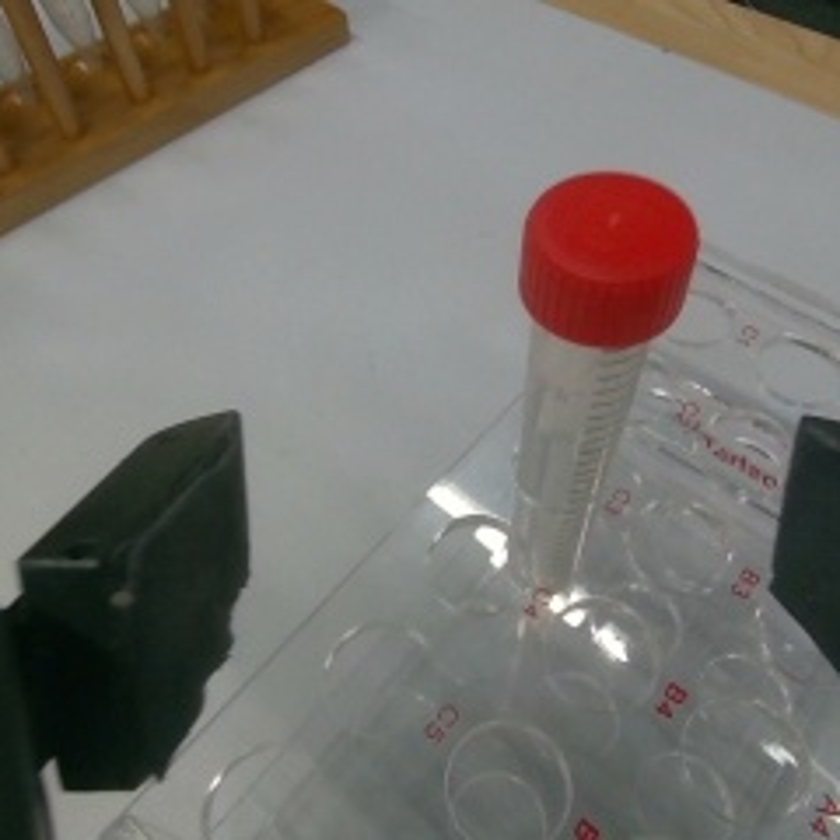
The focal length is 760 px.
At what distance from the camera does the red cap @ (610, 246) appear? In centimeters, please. It's 8.7cm away.
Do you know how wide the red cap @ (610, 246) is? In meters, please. Close to 0.019m.
